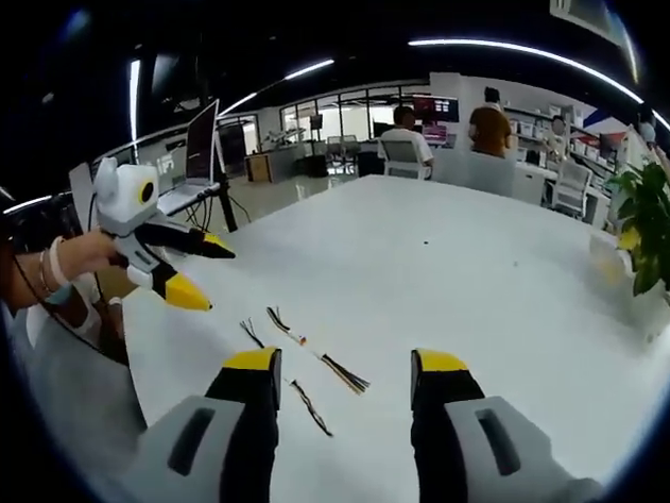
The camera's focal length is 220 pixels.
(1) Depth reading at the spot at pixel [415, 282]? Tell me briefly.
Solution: 366 millimeters from the camera.
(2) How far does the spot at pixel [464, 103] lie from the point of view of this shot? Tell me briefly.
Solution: Depth: 3441 millimeters.
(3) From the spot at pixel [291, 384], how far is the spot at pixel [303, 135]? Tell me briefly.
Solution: roughly 6102 millimeters
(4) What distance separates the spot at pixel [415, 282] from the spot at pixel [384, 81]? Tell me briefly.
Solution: About 5957 millimeters.
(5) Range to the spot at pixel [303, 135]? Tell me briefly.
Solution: Around 5346 millimeters.
